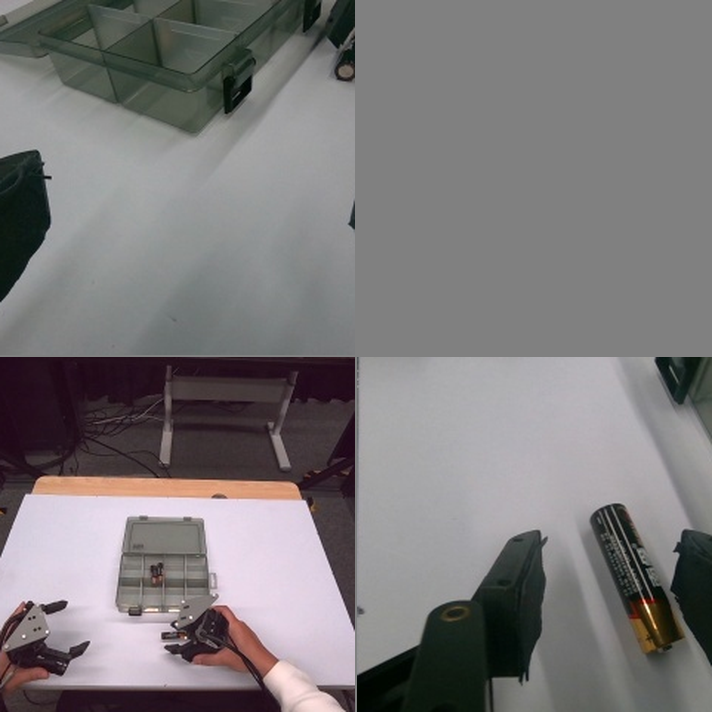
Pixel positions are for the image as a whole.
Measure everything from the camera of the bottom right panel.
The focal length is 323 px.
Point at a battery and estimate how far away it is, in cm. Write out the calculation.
Pixel: (636, 579)
Edges: (605, 505), (666, 650)
Size in pixels = sqrt((666 - 605)**2 + (650 - 505)**2) = 157 px
Real size ~ 5.0 cm
Depth = focal length * real size / size in pixels = 323 * 5.0 / 157 = 10.3 cm
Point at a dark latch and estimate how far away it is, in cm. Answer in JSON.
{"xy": [675, 374], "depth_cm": 13.3}
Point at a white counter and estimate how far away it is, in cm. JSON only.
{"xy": [462, 468], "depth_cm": 13.4}
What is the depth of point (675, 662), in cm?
10.5
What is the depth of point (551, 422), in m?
0.14
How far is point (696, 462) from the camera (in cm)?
13.4
